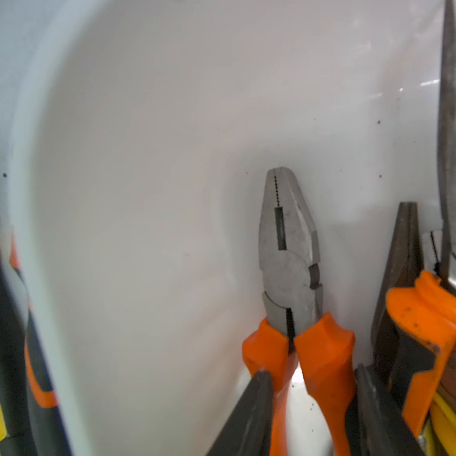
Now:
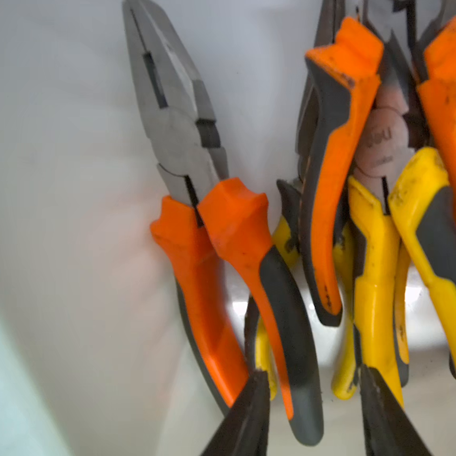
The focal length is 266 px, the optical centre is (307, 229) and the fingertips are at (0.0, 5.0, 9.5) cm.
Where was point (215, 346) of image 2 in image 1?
out of view
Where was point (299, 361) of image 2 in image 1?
out of view
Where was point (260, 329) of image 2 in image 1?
out of view
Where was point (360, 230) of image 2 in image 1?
[446, 451]
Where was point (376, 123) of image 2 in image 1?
out of view
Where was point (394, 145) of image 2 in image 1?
out of view
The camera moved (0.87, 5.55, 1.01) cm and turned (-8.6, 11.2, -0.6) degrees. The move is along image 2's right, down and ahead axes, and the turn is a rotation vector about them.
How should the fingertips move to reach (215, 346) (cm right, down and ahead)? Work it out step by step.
Same point in image 1: out of view, so can't triangulate
Estimated depth ≈ 11.2 cm
Right of the camera ≈ -3.9 cm
Down from the camera ≈ 4.6 cm
Offset = (right, down, depth) - fingertips = (-3.9, 4.6, 11.2) - (0.0, 5.0, 9.5) = (-3.9, -0.4, 1.7) cm
Between the fingers? no
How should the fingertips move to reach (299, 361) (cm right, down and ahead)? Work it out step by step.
Same point in image 1: out of view, so can't triangulate
Estimated depth ≈ 9.4 cm
Right of the camera ≈ -0.3 cm
Down from the camera ≈ 4.4 cm
Offset = (right, down, depth) - fingertips = (-0.3, 4.4, 9.4) - (0.0, 5.0, 9.5) = (-0.3, -0.6, -0.1) cm
Between the fingers? yes
